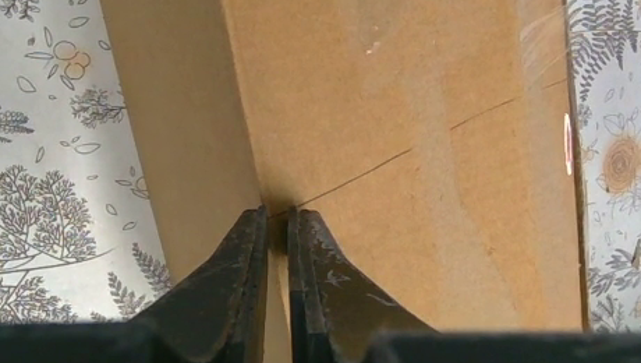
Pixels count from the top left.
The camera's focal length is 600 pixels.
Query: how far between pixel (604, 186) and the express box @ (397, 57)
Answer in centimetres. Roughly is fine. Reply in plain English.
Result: Pixel (604, 186) and the express box @ (397, 57) sit about 36 centimetres from each other.
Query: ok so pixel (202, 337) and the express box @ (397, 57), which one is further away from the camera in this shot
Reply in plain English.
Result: Seen from the camera, of pixel (202, 337) and the express box @ (397, 57) the further one is the express box @ (397, 57).
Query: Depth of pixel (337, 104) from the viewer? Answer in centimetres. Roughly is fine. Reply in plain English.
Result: The distance between the lens and pixel (337, 104) is 15 centimetres.
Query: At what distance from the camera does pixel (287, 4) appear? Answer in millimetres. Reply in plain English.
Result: From where the picture was taken, pixel (287, 4) is about 139 millimetres away.
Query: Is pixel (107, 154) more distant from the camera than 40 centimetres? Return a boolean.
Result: False
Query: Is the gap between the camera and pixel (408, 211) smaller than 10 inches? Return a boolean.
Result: True
